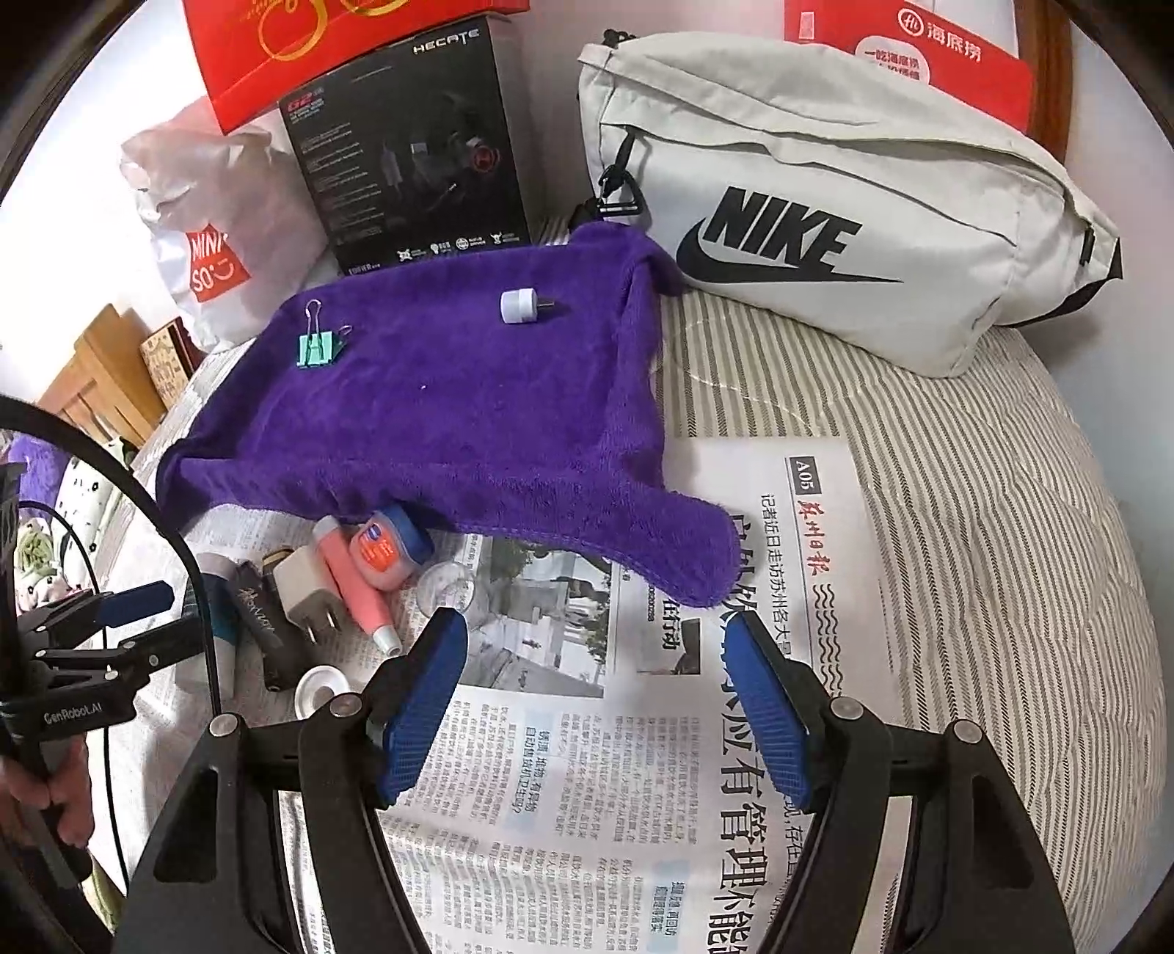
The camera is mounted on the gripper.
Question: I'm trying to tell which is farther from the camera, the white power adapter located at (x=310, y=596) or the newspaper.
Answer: the white power adapter

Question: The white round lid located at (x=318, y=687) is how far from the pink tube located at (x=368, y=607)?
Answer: approximately 4.6 cm

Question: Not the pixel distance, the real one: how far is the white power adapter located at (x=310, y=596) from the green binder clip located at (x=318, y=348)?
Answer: approximately 22.5 cm

